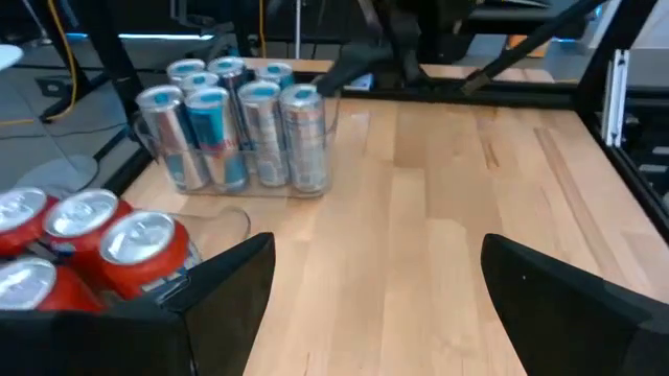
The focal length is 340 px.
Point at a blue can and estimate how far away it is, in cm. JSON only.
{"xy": [207, 102], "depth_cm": 39.2}
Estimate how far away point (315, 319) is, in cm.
34.3
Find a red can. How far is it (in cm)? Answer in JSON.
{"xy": [26, 203], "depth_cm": 29.4}
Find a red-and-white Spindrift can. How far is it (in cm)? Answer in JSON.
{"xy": [150, 255], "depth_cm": 25.2}
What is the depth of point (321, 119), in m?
0.400
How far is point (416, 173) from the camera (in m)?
0.502
